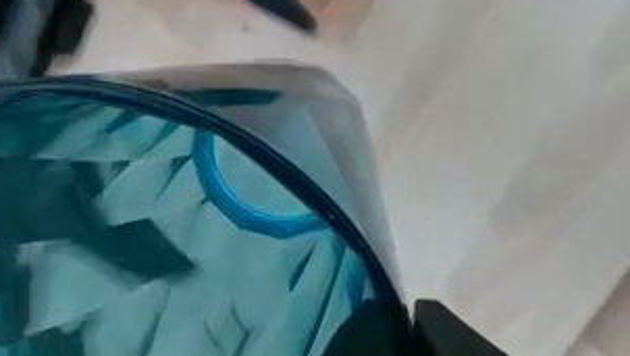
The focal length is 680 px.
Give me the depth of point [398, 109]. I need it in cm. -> About 38.3 centimetres.
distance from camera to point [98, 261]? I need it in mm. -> About 155 millimetres.
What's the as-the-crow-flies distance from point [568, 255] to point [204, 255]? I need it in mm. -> About 219 millimetres.
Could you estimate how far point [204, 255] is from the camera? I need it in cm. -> About 16.6 centimetres.
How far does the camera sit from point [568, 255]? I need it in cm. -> About 32.4 centimetres.
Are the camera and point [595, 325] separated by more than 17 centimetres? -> Yep.
